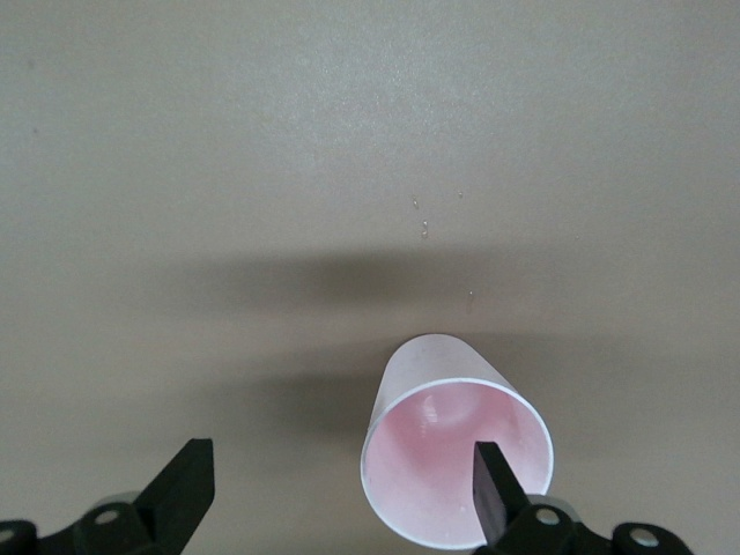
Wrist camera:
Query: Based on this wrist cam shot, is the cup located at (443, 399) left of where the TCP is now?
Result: no
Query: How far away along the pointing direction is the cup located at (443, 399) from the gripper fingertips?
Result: 3.5 in ahead.
